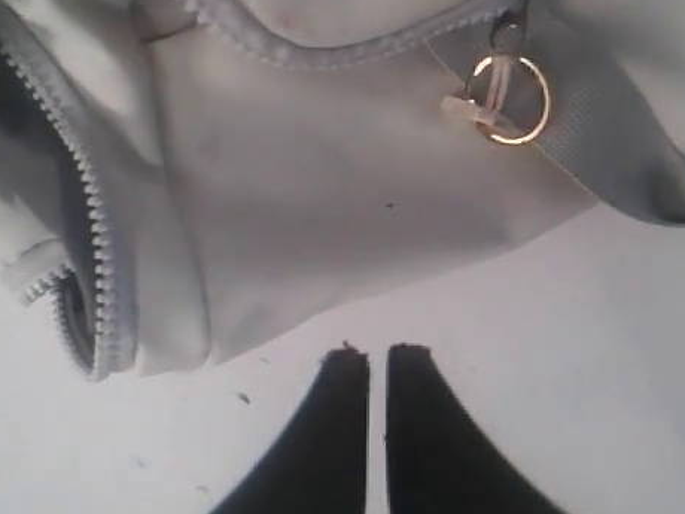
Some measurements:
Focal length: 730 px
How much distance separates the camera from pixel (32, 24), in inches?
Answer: Around 7.6 inches.
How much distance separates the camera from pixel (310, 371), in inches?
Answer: Around 10.3 inches.
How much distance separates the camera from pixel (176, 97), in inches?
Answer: Around 8.6 inches.
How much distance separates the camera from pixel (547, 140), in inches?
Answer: Around 9.2 inches.
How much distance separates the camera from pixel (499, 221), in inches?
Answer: Around 9.9 inches.
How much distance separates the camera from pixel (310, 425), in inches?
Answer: Around 3.6 inches.
